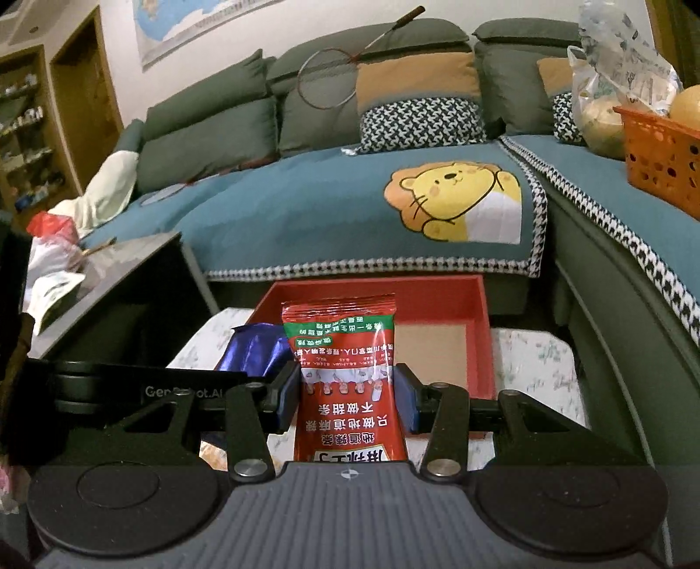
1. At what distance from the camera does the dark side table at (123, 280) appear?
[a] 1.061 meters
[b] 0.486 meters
[b] 0.486 meters
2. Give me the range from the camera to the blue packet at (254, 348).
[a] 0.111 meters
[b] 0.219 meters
[b] 0.219 meters
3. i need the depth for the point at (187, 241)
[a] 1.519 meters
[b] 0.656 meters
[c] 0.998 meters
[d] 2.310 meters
[b] 0.656 meters
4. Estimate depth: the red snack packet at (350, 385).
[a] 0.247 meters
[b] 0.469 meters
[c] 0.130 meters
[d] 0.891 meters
[c] 0.130 meters
